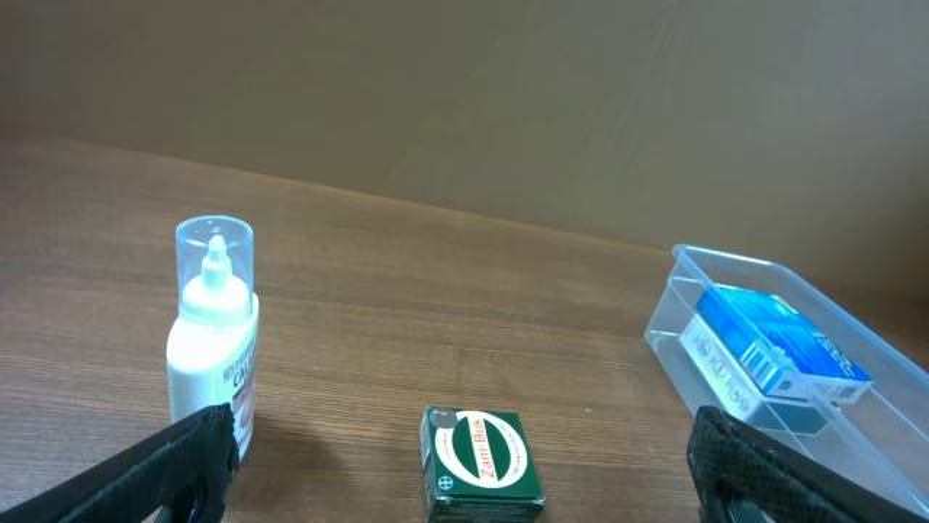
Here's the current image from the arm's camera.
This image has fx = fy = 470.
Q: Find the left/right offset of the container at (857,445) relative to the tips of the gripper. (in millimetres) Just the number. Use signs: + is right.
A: 224
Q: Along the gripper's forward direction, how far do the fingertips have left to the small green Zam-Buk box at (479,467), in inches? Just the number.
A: 4.4
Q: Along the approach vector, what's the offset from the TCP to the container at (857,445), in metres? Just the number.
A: 0.123
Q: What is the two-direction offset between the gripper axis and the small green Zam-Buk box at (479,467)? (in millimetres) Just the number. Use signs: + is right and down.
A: (8, 143)
